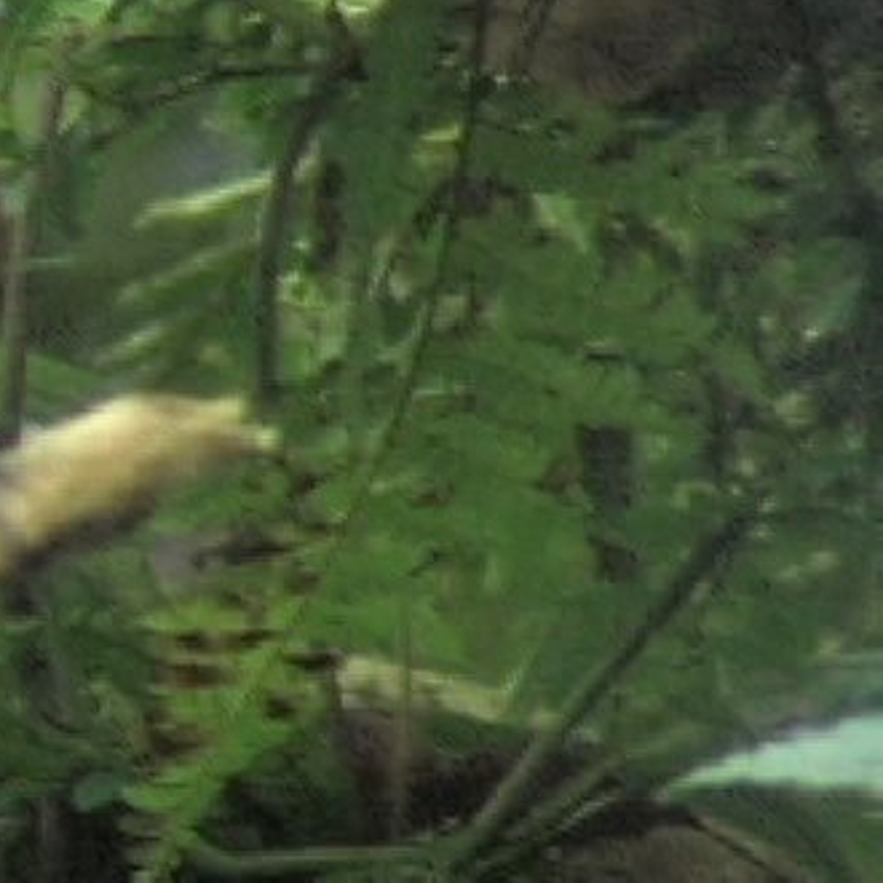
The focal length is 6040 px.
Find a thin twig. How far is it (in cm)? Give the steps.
Pixel: (20, 268)
Endpoints: (1, 448), (57, 68)
Span in the image = √((57 − 1)² + (448 − 68)²) = 384 px
Physical span ≈ 6.8 cm
Distance from the camera = focal length × physical span ÷ span in the image = 6040 × 6.8 ÷ 384 = 107.0 cm
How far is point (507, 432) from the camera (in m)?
1.037
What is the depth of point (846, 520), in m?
1.043
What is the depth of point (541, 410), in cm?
103.3
